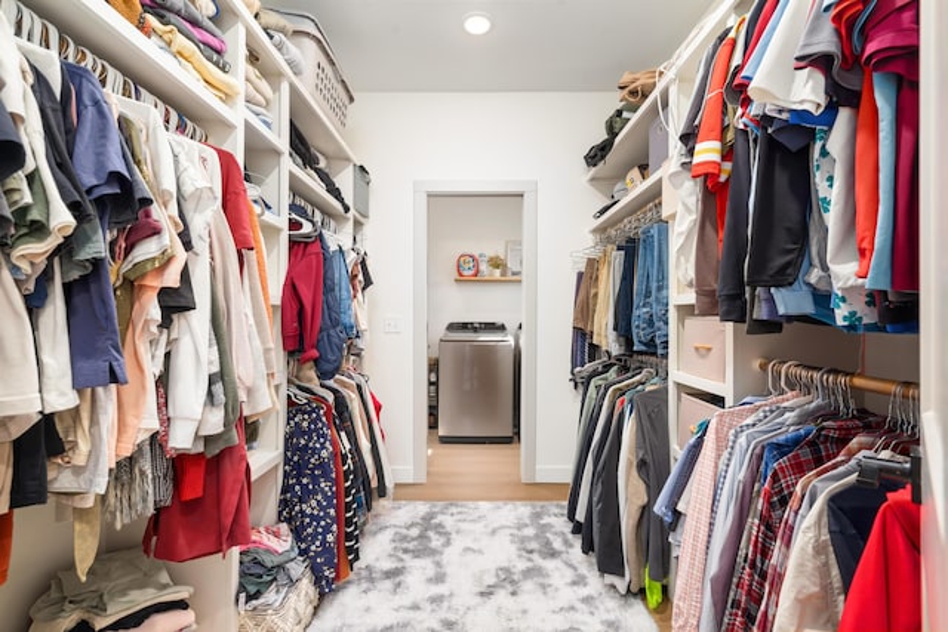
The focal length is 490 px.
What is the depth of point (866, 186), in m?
0.728
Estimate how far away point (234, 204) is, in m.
1.284
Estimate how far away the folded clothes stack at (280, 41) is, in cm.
189.5
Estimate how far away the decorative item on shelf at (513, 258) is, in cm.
483.2
